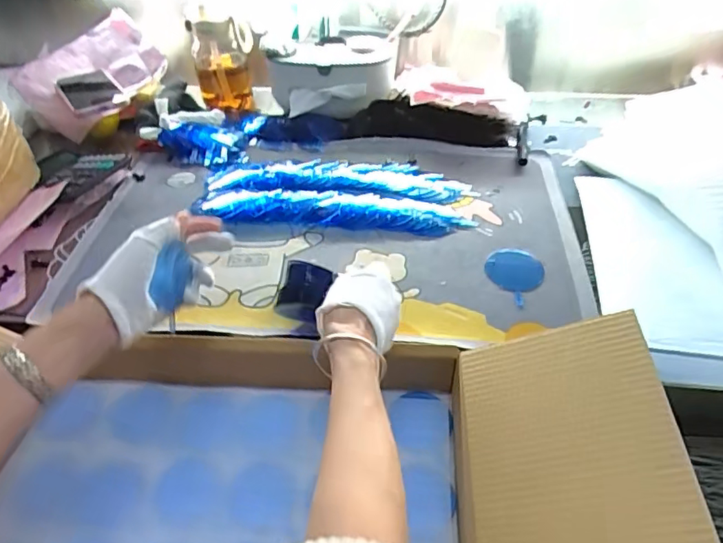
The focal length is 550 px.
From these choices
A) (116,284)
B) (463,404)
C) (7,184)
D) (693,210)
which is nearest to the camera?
(116,284)

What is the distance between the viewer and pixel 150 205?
2.509 ft

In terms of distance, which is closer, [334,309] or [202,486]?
[334,309]

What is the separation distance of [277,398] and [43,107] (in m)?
0.641

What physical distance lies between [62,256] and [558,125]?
0.775m

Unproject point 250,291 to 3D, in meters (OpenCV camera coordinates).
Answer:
(-0.125, 0.023, 0.616)

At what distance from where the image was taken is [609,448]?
420 millimetres

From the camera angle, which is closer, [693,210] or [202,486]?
[202,486]

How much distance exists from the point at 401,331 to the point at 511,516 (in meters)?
0.202

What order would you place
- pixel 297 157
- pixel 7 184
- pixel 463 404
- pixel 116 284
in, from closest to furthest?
1. pixel 116 284
2. pixel 463 404
3. pixel 7 184
4. pixel 297 157

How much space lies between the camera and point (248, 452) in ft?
1.781

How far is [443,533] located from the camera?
1.571ft

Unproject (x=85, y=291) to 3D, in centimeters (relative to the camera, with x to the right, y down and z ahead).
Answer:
(-22.1, 1.6, 43.8)

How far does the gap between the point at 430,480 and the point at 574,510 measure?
0.142m

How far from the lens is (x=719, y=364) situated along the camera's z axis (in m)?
0.519

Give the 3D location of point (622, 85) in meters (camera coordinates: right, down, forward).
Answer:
(0.485, -0.346, 1.017)

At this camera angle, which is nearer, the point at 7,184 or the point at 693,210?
the point at 693,210

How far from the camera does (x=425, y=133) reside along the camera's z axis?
0.828 meters

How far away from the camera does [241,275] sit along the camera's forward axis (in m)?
0.638

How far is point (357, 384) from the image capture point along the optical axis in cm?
39.6

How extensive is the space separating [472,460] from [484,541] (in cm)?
6.7

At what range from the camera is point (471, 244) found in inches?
26.29

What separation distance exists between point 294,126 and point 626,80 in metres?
0.627
